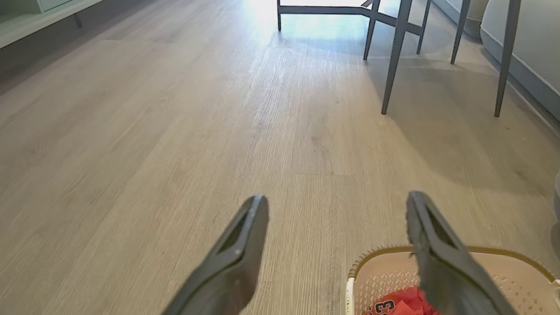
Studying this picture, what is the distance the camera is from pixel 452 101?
1.162 m

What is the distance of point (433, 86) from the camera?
4.138ft

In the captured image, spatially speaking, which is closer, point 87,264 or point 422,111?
point 87,264

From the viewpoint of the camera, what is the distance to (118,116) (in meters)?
1.180

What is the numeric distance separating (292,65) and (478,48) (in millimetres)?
952

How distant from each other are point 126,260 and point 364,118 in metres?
0.749

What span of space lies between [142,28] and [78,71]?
0.534m

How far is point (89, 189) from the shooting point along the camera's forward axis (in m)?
0.905

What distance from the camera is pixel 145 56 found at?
1585 millimetres

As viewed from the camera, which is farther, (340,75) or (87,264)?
(340,75)

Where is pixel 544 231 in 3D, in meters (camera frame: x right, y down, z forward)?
(0.575, 0.164, 0.665)

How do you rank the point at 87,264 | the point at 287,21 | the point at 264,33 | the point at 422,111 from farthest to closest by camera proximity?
1. the point at 287,21
2. the point at 264,33
3. the point at 422,111
4. the point at 87,264

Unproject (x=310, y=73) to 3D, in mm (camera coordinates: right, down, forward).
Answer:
(123, -340, 1391)

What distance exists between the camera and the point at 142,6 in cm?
226.3

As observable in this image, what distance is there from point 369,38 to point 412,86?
329mm

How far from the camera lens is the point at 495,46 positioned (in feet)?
4.601

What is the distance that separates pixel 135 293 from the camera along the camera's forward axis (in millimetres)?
659

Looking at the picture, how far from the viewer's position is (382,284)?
521 mm

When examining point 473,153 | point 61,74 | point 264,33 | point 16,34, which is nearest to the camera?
point 473,153

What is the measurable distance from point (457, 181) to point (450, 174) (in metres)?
0.027

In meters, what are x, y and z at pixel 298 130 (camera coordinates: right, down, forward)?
(0.057, -0.084, 1.055)

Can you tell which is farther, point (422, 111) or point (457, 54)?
point (457, 54)

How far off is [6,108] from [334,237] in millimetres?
1174
